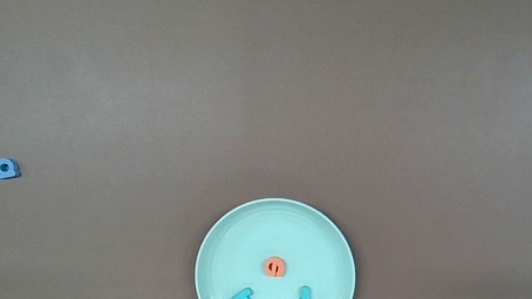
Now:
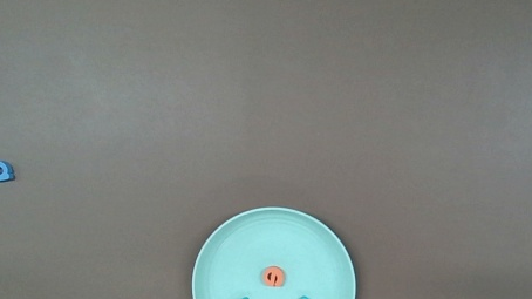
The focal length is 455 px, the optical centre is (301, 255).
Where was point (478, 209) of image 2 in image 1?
[474, 197]
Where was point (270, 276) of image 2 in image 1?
[271, 266]
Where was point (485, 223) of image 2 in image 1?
[481, 210]
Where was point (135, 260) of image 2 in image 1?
[139, 253]
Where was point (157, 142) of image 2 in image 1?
[159, 137]
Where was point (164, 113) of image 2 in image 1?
[165, 108]
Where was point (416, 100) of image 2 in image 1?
[411, 91]
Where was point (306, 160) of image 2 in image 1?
[305, 151]
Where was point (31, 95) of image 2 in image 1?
[35, 93]
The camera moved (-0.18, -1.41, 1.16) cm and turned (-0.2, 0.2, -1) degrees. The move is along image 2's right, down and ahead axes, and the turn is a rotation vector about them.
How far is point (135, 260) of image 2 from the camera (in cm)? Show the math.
In image 1: (139, 253)
Lens distortion: small
Without the rotation = (139, 253) rotated by (0.2, -0.2, 1) degrees = (137, 249)
Disparity in y = 249 - 260 = -11 px
Pixels from centre = 249 - 255 = -6 px
Depth = (focal length × move down - pixels from centre × move ahead) / disparity = (455 × (-1.41) - (-6) × 1.16) / (-11) = (-641.55 - (-6.96)) / (-11) = -634.59 / (-11) = 57.7 cm
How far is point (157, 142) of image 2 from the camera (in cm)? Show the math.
In image 1: (159, 137)
Lens distortion: small
Without the rotation = (159, 137) rotated by (0.2, -0.2, 1) degrees = (159, 133)
Disparity in y = 133 - 142 = -9 px, too small to triangulate
Depth by eye ≈ 54.7 cm
